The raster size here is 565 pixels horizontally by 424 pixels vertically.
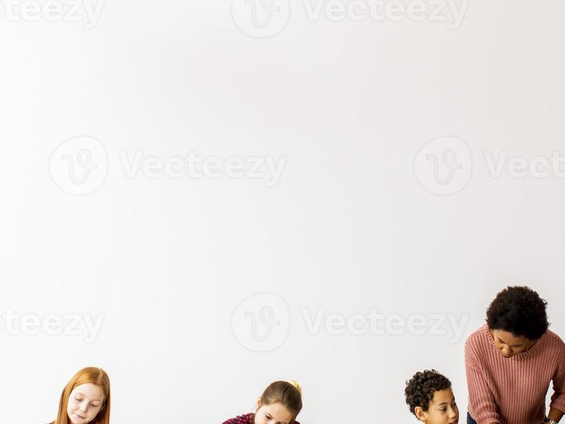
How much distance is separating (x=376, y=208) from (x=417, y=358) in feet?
2.71

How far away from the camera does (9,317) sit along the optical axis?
177 inches

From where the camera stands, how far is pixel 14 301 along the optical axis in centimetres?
451

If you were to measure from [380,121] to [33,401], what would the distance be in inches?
94.0

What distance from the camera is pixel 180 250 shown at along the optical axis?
4477 millimetres

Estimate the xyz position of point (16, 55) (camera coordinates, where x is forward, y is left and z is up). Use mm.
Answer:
(4579, 1460, 860)

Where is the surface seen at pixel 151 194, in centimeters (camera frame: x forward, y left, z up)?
(450, 71, 10)

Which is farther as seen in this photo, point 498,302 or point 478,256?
point 478,256

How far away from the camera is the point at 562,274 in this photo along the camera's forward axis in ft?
14.3

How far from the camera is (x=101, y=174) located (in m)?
4.52

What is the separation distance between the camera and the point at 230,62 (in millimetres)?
4523

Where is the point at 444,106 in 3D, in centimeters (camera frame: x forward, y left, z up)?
(444, -89, 57)

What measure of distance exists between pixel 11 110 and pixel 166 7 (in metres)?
1.02

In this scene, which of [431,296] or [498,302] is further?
[431,296]

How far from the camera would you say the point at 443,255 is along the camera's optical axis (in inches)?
173

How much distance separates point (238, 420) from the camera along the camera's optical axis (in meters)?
3.53

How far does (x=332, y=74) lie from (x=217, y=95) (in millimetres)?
642

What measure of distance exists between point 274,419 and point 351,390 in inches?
40.8

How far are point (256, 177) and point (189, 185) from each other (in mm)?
367

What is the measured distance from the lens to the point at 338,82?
449 centimetres
